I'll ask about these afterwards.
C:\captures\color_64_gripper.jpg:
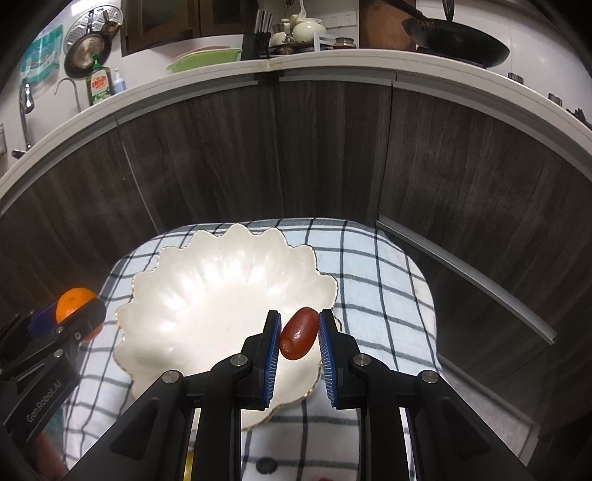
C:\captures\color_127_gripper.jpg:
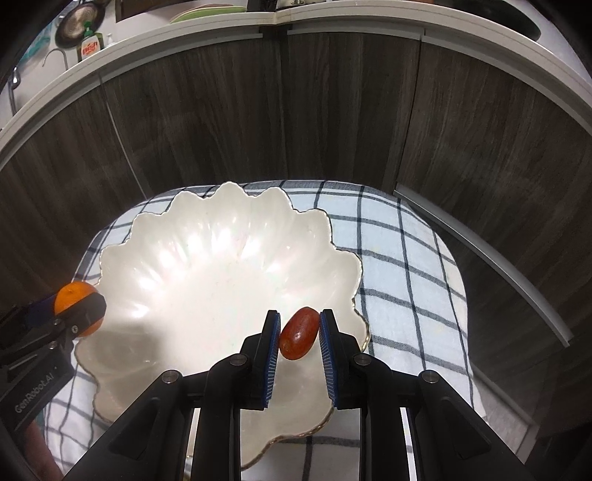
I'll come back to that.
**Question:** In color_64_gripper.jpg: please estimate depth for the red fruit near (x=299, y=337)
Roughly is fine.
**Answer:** 11 centimetres

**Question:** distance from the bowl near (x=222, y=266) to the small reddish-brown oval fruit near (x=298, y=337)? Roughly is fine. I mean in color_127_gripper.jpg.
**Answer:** 18 centimetres

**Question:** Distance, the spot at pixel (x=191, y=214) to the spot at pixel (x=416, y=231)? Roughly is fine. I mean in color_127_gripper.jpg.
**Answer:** 29 centimetres

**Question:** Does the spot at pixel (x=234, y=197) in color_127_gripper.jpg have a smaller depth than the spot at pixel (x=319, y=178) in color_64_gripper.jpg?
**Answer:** yes

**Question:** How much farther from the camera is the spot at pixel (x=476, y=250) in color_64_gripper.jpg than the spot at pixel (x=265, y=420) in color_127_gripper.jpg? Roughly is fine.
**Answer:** 23 centimetres

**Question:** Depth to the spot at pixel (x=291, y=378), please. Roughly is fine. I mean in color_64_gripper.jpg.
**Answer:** 22 centimetres

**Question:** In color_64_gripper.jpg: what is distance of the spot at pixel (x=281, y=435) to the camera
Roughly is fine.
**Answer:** 19 centimetres

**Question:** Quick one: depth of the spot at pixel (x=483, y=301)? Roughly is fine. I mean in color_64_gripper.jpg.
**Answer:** 39 centimetres

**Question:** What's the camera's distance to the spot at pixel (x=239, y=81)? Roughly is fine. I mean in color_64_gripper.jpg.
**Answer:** 47 centimetres

